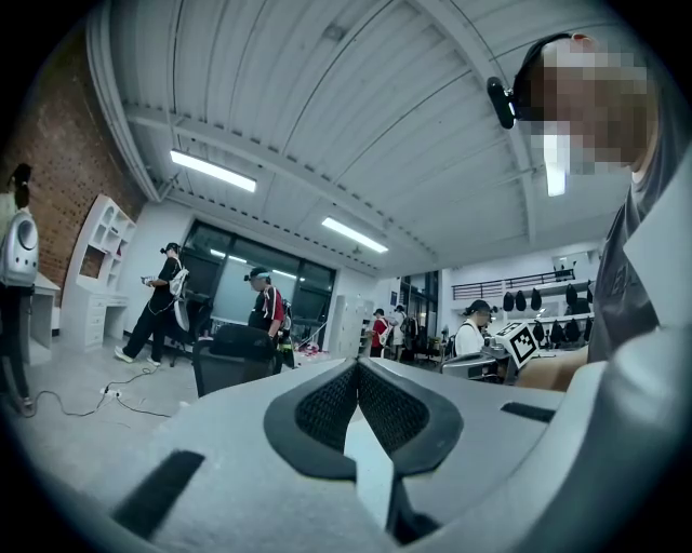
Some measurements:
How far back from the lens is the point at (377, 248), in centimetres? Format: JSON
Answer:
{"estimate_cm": 281.1}
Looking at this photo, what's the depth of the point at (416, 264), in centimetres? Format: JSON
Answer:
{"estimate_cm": 382.8}
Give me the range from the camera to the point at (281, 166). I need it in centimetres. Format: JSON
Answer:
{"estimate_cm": 158.8}
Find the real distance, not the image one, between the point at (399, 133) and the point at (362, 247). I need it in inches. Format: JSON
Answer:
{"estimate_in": 102.1}
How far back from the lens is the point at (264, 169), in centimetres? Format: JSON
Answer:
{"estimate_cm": 180.8}
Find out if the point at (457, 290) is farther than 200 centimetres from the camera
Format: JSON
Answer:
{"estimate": true}
